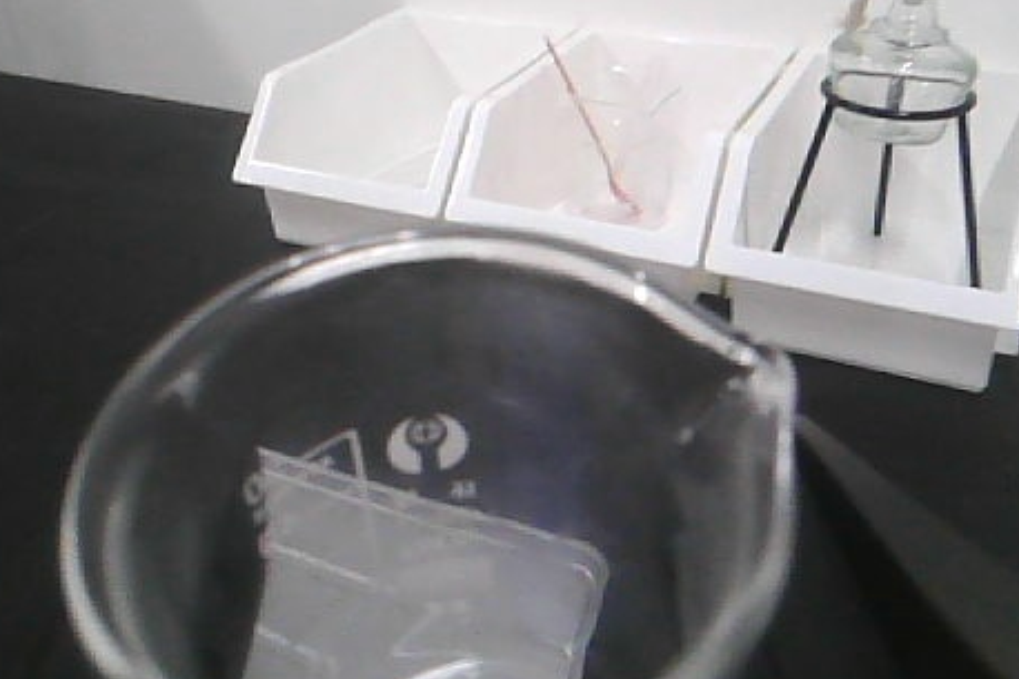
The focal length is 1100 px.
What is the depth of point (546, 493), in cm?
11.8
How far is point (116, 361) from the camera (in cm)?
62.6
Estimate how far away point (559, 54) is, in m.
0.750
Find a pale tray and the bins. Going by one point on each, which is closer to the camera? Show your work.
Pale tray: pixel (423, 622), depth ≈ 12.4 cm
Bins: pixel (644, 185), depth ≈ 74.7 cm
Comparison: 12.4 < 74.7
Closer to the camera: pale tray
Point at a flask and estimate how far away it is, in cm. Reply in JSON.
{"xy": [899, 52], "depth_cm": 59.7}
